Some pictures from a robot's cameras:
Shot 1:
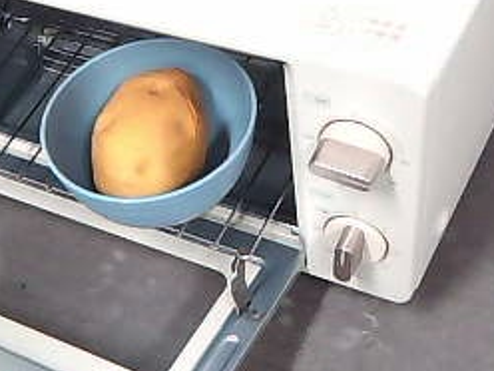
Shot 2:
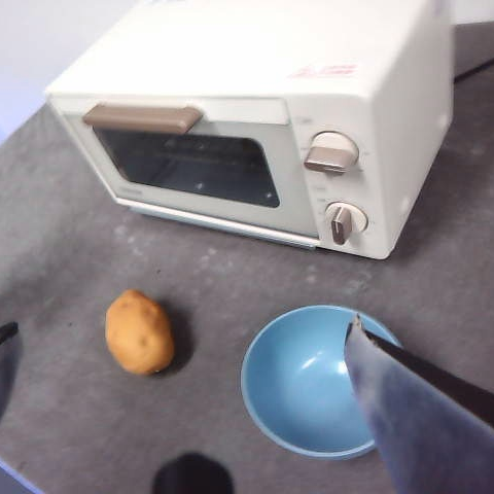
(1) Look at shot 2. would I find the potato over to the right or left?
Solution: left
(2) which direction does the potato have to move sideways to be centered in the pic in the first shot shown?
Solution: right
